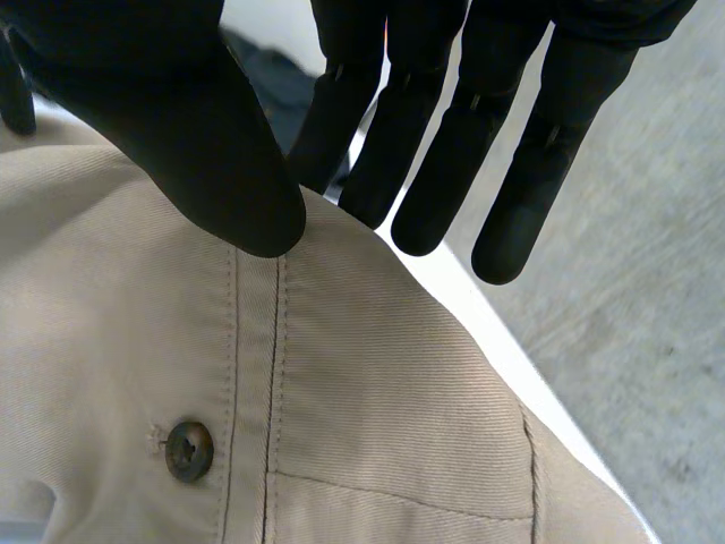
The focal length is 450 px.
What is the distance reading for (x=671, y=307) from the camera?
539 millimetres

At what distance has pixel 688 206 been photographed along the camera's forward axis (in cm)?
53.5

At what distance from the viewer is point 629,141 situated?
0.587 meters

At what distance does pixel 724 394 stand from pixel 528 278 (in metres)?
0.264

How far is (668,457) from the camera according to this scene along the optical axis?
528 millimetres

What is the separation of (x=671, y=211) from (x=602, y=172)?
0.330ft

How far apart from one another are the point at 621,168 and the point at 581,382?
29.3 centimetres

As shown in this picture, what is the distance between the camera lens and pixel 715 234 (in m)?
0.515

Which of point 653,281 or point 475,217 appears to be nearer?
point 653,281

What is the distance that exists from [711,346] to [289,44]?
2.185 feet

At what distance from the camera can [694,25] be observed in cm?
54.4

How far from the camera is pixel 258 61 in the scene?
2.077 feet

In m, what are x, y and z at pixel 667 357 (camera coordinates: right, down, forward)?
(0.376, 0.109, 0.538)

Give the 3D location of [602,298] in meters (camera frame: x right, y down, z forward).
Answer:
(0.326, 0.041, 0.594)

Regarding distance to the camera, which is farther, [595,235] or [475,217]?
[475,217]

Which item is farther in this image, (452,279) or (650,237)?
(452,279)

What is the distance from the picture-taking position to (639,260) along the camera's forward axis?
56.7 cm

